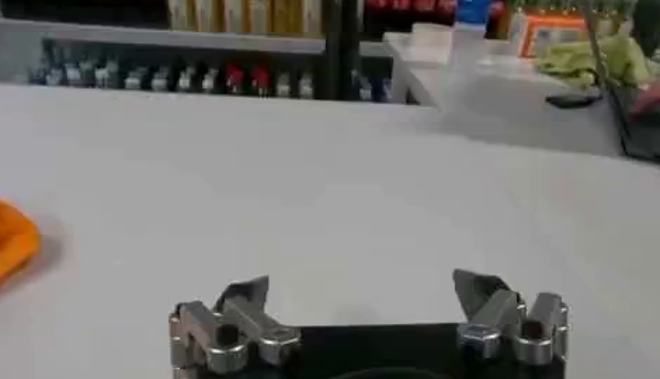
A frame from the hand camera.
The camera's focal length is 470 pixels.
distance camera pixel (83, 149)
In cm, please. Approximately 49.3 cm.
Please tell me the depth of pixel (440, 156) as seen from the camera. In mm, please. About 534 mm from the camera.
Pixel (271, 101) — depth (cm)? I'd estimate 65.5 cm.
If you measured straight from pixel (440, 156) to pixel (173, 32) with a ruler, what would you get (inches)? Roughly 39.5 in in a straight line.
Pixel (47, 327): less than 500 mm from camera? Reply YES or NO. YES
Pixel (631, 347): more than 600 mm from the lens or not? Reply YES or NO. NO
